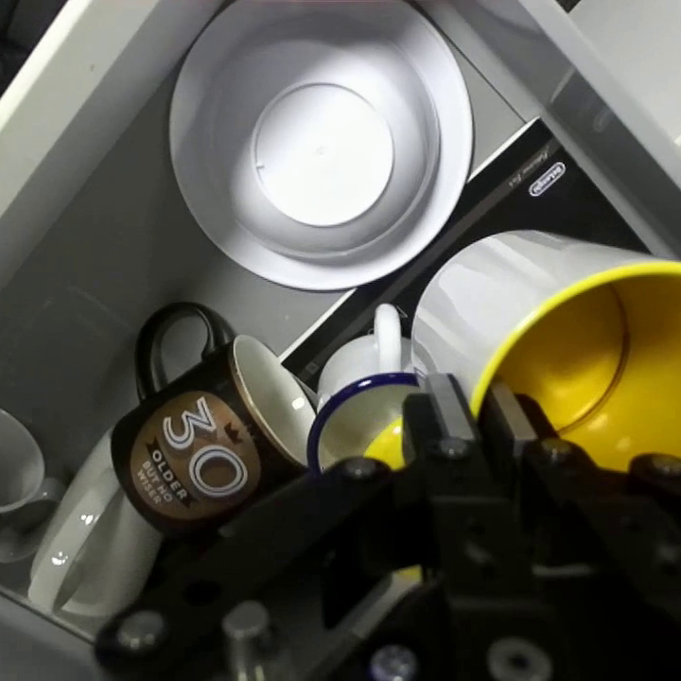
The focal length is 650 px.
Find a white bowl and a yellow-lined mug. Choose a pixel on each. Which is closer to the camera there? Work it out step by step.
White bowl: pixel (323, 159), depth ≈ 32.0 cm
Yellow-lined mug: pixel (646, 346), depth ≈ 21.4 cm
Depths: 21.4 < 32.0
Answer: yellow-lined mug
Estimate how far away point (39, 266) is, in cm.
38.1
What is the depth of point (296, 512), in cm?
10.9
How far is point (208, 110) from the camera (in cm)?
34.4
